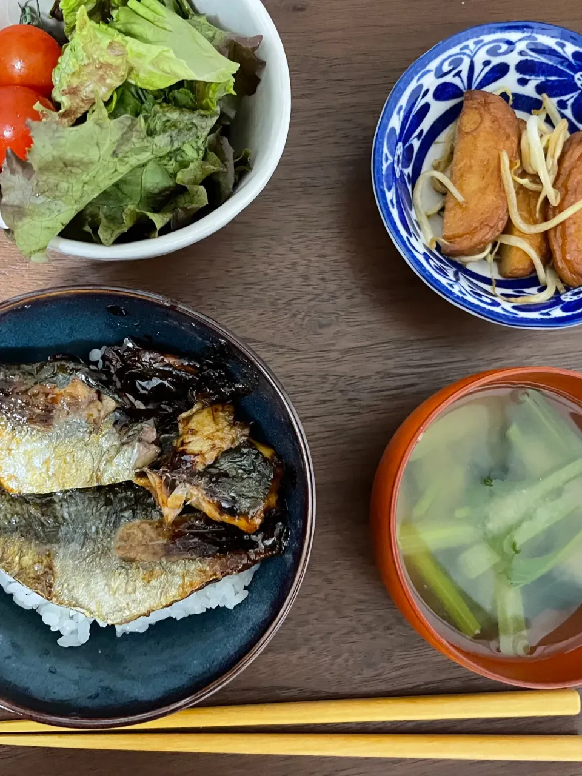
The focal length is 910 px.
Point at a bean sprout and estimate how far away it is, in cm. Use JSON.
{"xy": [540, 163], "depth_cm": 32.4}
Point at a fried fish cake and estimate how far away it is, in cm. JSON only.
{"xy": [479, 174], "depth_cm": 32.1}
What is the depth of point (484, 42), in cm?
32.3
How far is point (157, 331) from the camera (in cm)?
29.9
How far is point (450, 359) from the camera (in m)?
0.336
